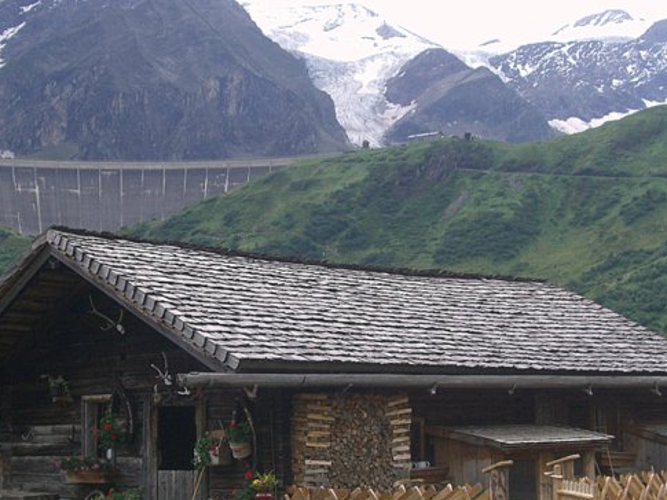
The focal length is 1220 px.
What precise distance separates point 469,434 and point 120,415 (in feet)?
19.8

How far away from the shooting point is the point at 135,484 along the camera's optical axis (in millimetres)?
20903

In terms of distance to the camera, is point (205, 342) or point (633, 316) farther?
point (633, 316)

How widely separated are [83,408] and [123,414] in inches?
62.9

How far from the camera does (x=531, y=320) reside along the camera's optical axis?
25352 mm

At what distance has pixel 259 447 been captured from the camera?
61.9 ft

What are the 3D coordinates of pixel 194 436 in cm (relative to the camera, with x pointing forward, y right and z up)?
(2463, -282, -378)

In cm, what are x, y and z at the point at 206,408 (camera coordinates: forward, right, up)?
(1935, -201, -253)

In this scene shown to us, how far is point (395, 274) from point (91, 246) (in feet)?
26.5

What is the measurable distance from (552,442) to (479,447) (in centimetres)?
123

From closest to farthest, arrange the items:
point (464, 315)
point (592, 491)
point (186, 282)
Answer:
point (592, 491) → point (186, 282) → point (464, 315)

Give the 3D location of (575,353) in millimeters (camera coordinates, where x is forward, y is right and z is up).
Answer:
(23691, 4708, -2021)

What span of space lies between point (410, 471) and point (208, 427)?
346 cm

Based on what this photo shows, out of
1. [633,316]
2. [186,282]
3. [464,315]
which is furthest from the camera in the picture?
[633,316]

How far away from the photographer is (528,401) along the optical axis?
904 inches

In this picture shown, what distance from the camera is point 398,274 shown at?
26.3 metres

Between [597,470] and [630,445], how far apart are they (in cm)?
156

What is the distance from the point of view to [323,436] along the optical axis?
18567 mm

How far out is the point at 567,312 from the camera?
2707cm

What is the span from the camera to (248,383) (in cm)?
1691

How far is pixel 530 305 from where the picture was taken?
26.8m

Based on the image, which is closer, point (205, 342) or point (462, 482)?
point (205, 342)

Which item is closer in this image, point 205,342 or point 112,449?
point 205,342
